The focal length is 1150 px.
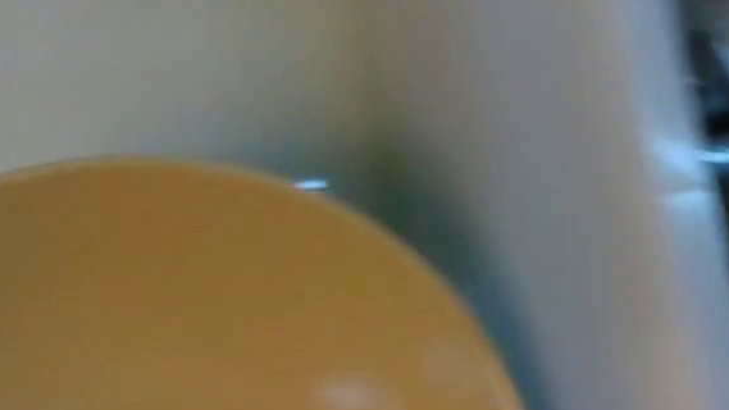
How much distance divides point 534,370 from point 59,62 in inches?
7.51

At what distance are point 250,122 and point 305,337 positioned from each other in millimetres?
89

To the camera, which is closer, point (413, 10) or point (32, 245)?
point (32, 245)

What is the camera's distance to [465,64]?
0.422m

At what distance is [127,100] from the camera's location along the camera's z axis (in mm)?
410

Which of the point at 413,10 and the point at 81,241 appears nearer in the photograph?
the point at 81,241

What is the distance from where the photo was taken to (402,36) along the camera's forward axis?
44.9cm

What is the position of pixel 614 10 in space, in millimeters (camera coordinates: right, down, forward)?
(75, -59, 342)

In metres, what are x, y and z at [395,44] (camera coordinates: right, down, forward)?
(0.012, -0.062, 0.448)

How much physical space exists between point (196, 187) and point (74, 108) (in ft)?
0.290

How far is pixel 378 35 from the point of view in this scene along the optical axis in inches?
17.64

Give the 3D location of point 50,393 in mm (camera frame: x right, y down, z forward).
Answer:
(-88, 54, 345)

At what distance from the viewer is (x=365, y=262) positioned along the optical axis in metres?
0.361

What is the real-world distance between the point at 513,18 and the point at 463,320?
0.356 feet

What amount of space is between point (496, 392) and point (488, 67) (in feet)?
0.402

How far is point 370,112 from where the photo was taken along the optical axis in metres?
0.438

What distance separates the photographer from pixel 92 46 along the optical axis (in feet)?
1.356

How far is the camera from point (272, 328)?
0.372m

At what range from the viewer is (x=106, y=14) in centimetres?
41.9

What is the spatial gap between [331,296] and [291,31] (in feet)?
0.384
